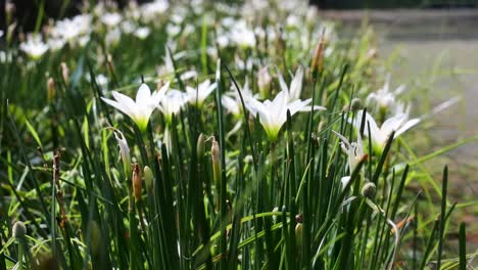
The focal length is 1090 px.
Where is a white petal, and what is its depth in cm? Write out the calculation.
Location: (296, 85)
Opposite edges: (291, 100), (300, 66)
Apparent size = sqrt((300 - 291)**2 + (100 - 66)**2) = 35 px
Physical size ~ 2.8 cm
Depth = focal length * physical size / apparent size = 1090 * 2.8 / 35 = 87.2 cm
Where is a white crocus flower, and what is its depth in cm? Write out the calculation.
Location: (277, 111)
Opposite edges: (254, 116), (324, 107)
Apparent size = sqrt((324 - 254)**2 + (116 - 107)**2) = 71 px
Physical size ~ 4.9 cm
Depth = focal length * physical size / apparent size = 1090 * 4.9 / 71 = 75.2 cm
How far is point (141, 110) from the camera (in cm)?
77.1
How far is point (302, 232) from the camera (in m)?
0.663
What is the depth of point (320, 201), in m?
0.727
